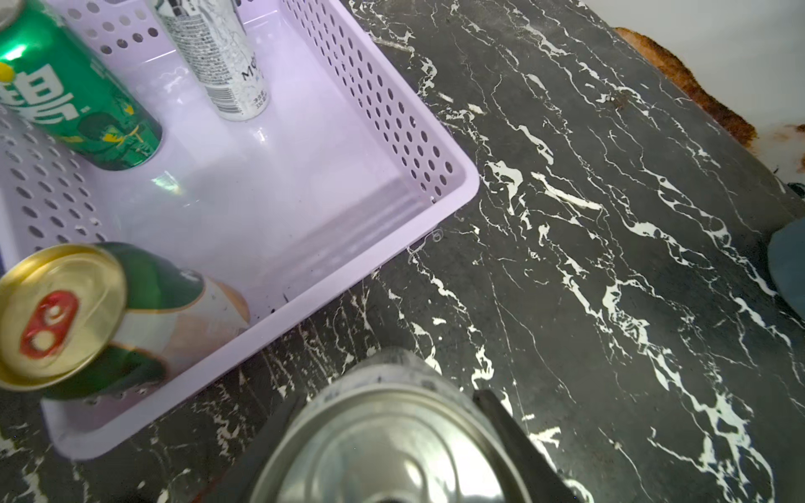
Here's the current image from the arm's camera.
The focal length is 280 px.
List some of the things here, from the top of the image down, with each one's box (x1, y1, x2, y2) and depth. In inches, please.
- white can: [151, 0, 269, 121], 8.1 in
- purple plastic basket: [0, 0, 479, 459], 10.0 in
- green and gold can: [0, 242, 249, 399], 4.4 in

